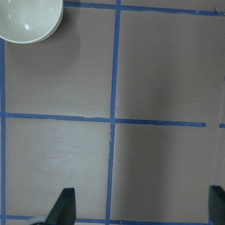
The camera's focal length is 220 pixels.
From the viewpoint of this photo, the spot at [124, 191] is 49.9 cm away.
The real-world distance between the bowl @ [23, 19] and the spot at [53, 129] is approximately 23.9 cm.
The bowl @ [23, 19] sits 46.0 cm from the camera.
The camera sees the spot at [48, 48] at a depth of 47.1 cm.
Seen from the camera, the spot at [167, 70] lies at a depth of 46.6 cm.
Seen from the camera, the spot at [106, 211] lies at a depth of 50.5 cm.
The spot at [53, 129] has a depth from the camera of 48.9 cm.
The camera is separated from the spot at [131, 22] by 45.8 cm.
